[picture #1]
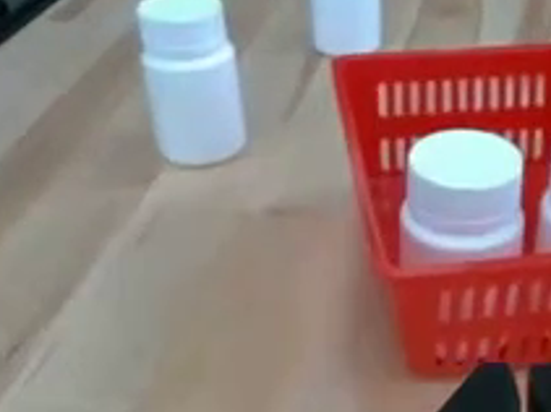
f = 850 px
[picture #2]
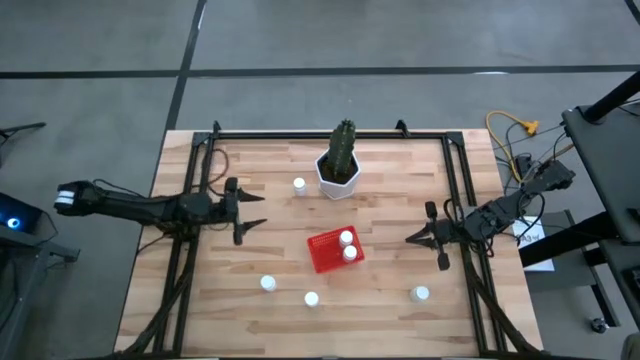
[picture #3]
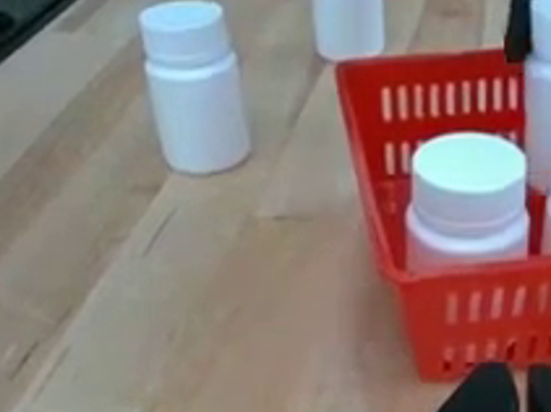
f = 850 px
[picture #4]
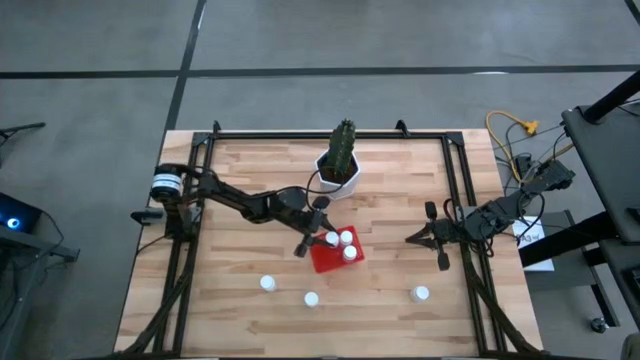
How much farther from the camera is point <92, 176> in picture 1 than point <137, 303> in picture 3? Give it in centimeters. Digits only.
7.3
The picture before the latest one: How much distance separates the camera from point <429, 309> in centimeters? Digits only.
25.2
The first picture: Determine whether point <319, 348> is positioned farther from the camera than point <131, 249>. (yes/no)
No.
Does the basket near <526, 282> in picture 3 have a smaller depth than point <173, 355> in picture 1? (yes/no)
Yes.
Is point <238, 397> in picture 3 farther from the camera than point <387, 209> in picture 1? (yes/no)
No.
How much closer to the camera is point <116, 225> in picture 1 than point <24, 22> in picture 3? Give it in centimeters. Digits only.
21.9
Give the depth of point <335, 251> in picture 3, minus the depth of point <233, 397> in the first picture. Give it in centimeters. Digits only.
6.5
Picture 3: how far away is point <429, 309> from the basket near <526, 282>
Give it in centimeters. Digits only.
3.0
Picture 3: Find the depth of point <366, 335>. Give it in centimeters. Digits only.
30.6
